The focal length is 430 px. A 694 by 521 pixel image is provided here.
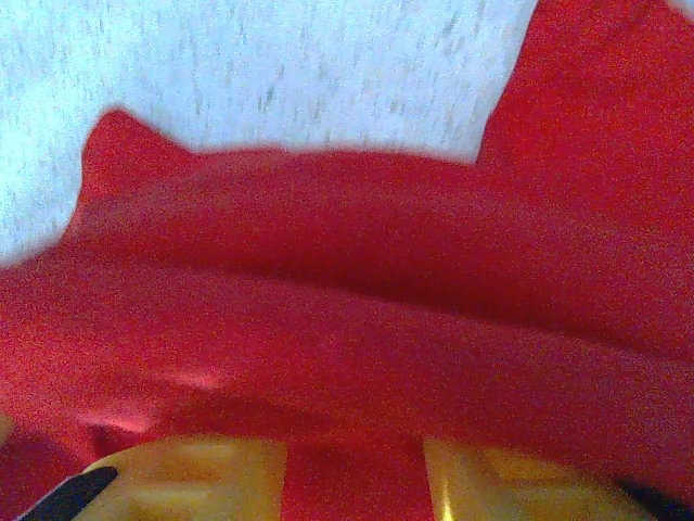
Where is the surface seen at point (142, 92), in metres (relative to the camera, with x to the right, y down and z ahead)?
(-0.112, -0.093, 0.228)

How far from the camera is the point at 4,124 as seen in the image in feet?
0.855

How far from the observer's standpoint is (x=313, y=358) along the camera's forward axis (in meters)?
0.072

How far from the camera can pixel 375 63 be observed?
18.7 cm

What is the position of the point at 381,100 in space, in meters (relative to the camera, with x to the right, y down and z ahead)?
(0.014, -0.072, 0.185)

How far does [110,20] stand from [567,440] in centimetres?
29.6

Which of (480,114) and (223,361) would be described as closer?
(223,361)

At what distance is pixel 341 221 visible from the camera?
107 millimetres

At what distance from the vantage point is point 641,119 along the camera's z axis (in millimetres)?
138

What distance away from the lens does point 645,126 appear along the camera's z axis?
0.451 feet

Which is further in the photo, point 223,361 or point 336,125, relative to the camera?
point 336,125

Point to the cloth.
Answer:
(380, 282)

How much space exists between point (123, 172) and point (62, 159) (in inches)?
2.67

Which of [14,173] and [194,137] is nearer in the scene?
[194,137]

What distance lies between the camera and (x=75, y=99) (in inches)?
9.59

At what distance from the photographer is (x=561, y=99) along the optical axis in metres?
0.146

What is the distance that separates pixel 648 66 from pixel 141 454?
17.5cm
